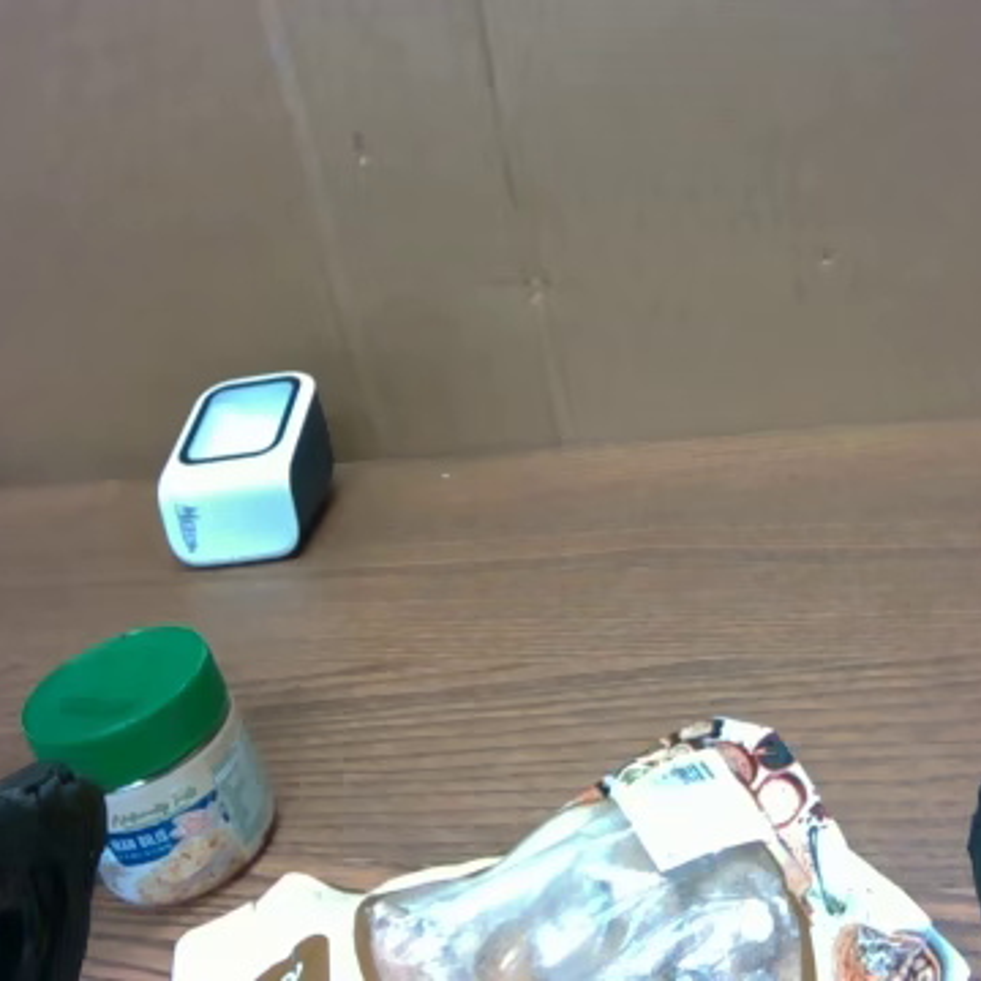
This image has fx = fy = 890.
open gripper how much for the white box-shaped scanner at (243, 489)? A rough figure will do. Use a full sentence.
The real-world width of the white box-shaped scanner at (243, 489) is close to 11 centimeters.
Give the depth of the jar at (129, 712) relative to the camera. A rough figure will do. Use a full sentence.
The picture puts the jar at (129, 712) at a depth of 30 centimeters.
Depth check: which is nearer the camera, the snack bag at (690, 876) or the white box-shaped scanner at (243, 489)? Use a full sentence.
Between the snack bag at (690, 876) and the white box-shaped scanner at (243, 489), the lens is nearest to the snack bag.
